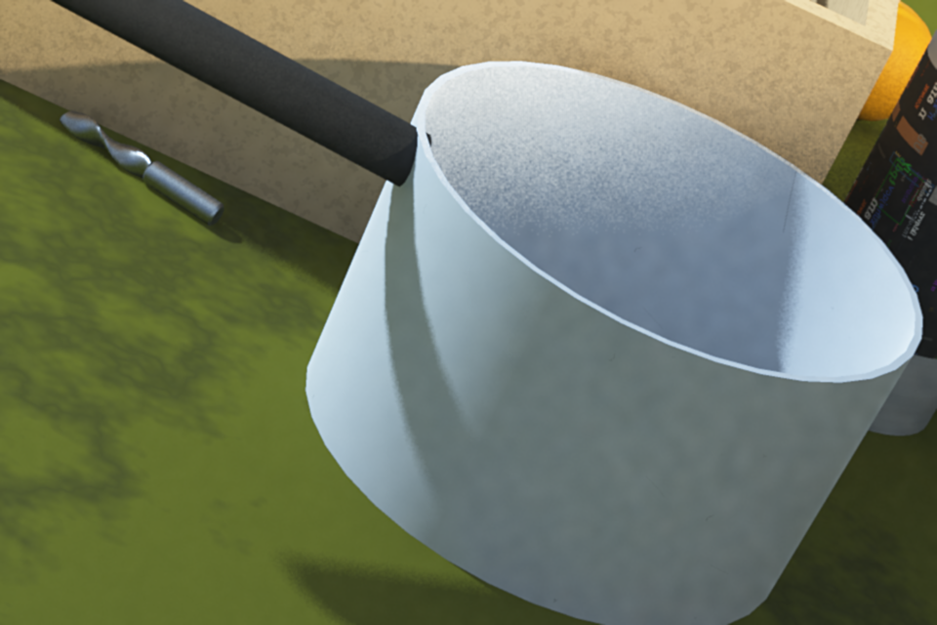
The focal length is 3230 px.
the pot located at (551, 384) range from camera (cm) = 109.4
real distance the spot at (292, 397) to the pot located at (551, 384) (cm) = 12.9
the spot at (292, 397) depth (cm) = 118.4
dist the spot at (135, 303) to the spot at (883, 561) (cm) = 31.0
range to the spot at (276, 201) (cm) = 130.4
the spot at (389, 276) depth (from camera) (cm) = 113.7
